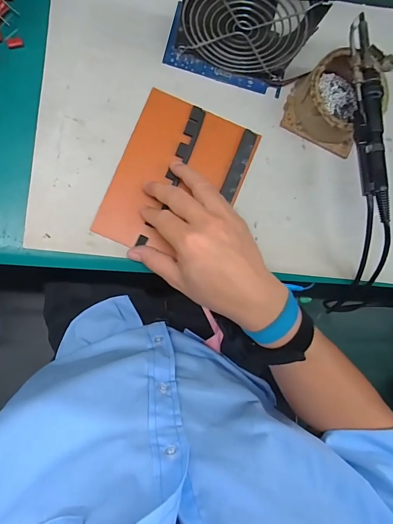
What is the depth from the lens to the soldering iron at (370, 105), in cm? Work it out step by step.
Opposite edges: (363, 12), (374, 197)
True span across the line of sight ≈ 18.0 cm
Span in the image = √((374 - 363)² + (197 - 12)²) = 185 px
Focal length ≈ 320 px
Distance = focal length × true span / span in the image = 320 × 18.0 / 185 = 31.1 cm
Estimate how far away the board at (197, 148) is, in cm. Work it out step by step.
Opposite edges: (191, 104), (127, 247)
True span across the line of sight ≈ 17.0 cm
Span in the image = √((191 - 127)² + (247 - 104)²) = 157 px
Distance = focal length × true span / span in the image = 320 × 17.0 / 157 = 34.6 cm
